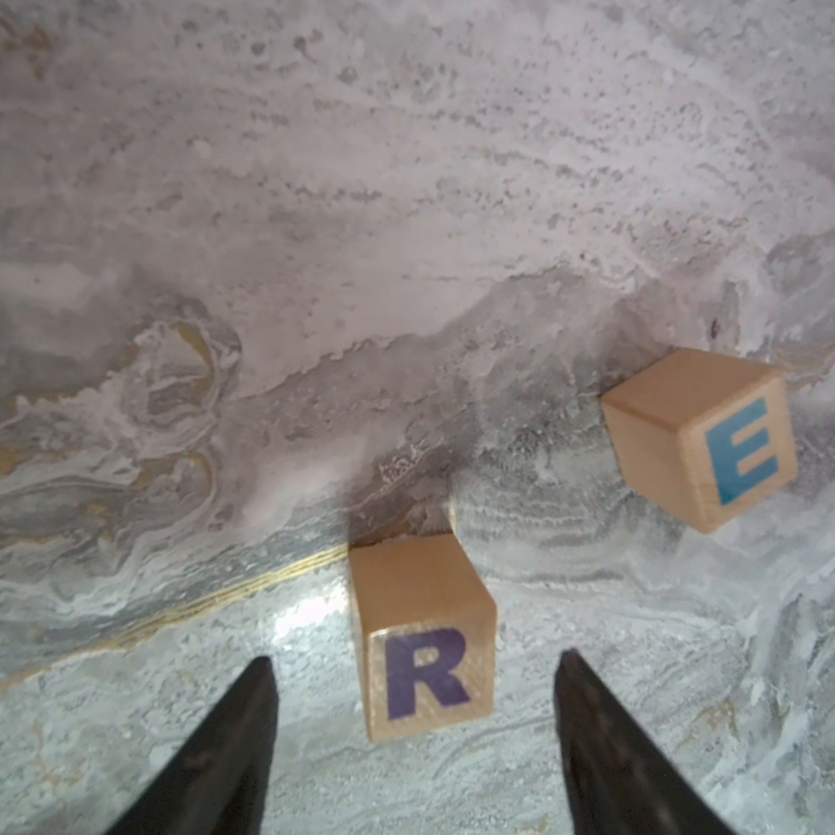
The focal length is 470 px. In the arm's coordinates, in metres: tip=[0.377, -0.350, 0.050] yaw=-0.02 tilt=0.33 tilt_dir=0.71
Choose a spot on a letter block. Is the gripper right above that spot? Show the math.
Letter block: at (425, 610)
Going straight down, the gripper lands at: (411, 654)
Offset right in the picture ≈ 0.004 m
Offset up in the picture ≈ 0.008 m
Picture right, in the arm's axes = (cos(yaw), sin(yaw)) = (cos(-0.02), sin(-0.02)) = (1.000, -0.020)
Picture up, in the arm's axes = (-sin(yaw), cos(yaw)) = (0.020, 1.000)
Move = offset right × picture right + offset up × picture up = 0.004 × (1.000, -0.020) + 0.008 × (0.020, 1.000) = (0.004, 0.008) m
New position = tip + move = (0.377, -0.350) + (0.004, 0.008) = (0.381, -0.342) m
Distance to move = √(0.004² + 0.008²) = 0.009 m
Lined up (within 0.02 m)? 0.009 < 0.02, so yes
